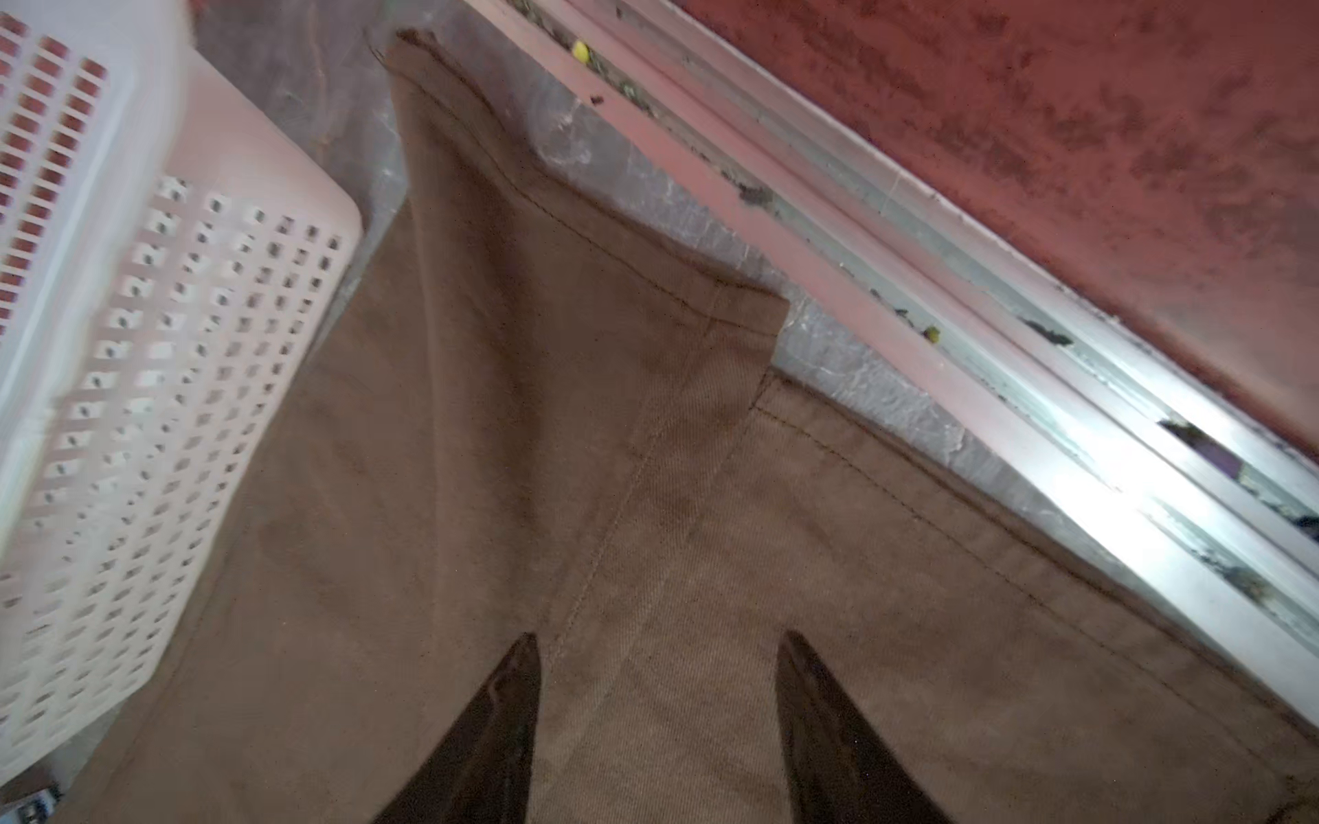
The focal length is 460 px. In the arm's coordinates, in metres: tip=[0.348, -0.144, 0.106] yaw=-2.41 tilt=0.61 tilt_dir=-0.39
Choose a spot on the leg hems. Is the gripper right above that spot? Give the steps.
Leg hems: pixel (593, 235)
Going straight down, the gripper lands at: (714, 553)
Offset right in the picture ≈ -0.051 m
Offset up in the picture ≈ 0.126 m
Picture right, in the arm's axes = (cos(yaw), sin(yaw)) = (cos(-2.41), sin(-2.41)) = (-0.744, -0.668)
Picture up, in the arm's axes = (-sin(yaw), cos(yaw)) = (0.668, -0.744)
Move = offset right * picture right + offset up * picture up = -0.051 * (-0.744, -0.668) + 0.126 * (0.668, -0.744) = (0.122, -0.060) m
New position = tip + move = (0.348, -0.144) + (0.122, -0.060) = (0.470, -0.204) m
Distance to move = sqrt(0.122^2 + (-0.060)^2) = 0.136 m
Lined up (within 0.02 m)? 0.136 >= 0.02, so no
